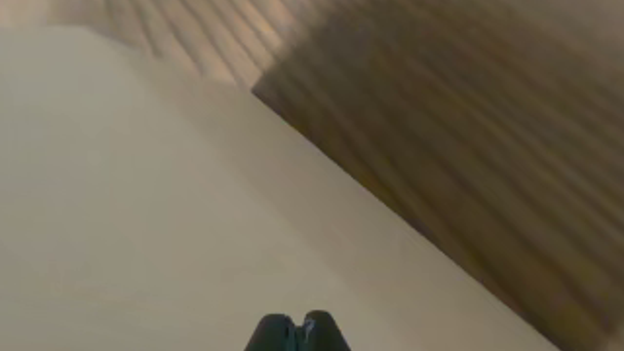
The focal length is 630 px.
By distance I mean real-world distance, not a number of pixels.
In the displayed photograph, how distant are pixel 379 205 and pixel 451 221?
0.029 meters

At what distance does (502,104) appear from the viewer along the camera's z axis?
24.4 centimetres

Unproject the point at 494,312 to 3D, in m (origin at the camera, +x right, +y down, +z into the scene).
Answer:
(0.061, 0.046, 0.218)

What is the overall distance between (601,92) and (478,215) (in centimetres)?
6.2

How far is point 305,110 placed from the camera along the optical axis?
0.298 meters

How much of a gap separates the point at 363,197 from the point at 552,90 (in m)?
0.082

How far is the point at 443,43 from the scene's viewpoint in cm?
26.1

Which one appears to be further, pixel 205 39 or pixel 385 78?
pixel 205 39

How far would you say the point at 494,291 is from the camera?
23.9 cm

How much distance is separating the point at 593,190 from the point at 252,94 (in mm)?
166

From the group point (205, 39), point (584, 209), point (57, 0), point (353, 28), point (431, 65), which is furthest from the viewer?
point (57, 0)

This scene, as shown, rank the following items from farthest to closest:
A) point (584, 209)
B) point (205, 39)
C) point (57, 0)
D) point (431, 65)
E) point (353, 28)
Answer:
point (57, 0), point (205, 39), point (353, 28), point (431, 65), point (584, 209)

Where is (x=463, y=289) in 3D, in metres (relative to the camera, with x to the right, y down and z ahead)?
(0.052, 0.039, 0.224)

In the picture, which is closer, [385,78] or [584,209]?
[584,209]

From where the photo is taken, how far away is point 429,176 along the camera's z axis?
0.849 feet

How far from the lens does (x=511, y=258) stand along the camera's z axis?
237 millimetres

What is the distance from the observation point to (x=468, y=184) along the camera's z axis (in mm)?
249

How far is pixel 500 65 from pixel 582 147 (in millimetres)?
44

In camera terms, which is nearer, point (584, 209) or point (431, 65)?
point (584, 209)

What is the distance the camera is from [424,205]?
259 millimetres

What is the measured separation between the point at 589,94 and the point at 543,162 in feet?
0.096

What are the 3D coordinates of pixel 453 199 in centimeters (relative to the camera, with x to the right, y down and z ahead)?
(5.5, 0.9, 25.2)

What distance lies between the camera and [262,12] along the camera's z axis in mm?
321
